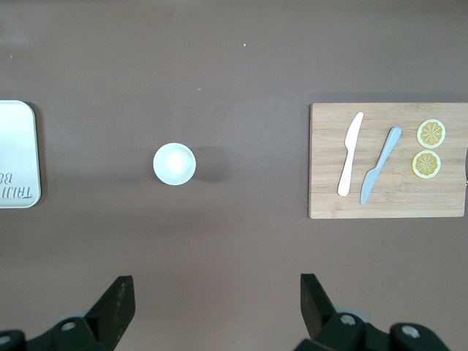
> Before I do anything, I need to know how wide the small white cup is.
(A) 1.6 in (B) 2.9 in
(B)
> In this picture, how far from the camera is the small white cup?
(A) 141.6 in (B) 38.4 in (C) 20.0 in (D) 73.8 in
(C)
